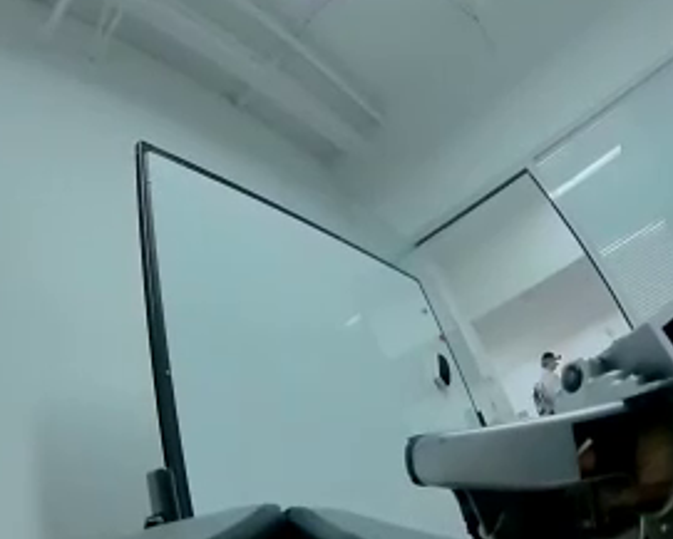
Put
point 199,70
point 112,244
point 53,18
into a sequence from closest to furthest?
point 112,244, point 53,18, point 199,70

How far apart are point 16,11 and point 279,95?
1.395 metres

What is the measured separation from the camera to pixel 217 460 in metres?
0.358

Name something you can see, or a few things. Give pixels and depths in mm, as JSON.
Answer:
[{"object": "whiteboard", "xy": [286, 353], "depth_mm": 561}]

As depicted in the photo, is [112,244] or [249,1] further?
[249,1]

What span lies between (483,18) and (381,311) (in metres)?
2.358

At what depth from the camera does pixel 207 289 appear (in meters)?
0.498

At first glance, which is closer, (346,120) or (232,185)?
(232,185)

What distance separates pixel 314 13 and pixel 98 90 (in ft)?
4.529

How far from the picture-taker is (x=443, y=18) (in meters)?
2.346

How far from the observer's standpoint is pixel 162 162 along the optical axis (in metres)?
0.578

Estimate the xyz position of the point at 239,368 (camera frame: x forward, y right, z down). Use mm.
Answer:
(466, -126, 130)

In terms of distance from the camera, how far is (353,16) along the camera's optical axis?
216.2 centimetres

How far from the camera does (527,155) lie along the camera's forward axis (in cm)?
215.4

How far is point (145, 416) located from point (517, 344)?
7.744ft

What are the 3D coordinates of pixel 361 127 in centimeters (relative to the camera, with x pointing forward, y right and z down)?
(274.7, 19.6, -104.8)

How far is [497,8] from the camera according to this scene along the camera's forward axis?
2.337m

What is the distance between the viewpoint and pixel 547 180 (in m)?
2.079
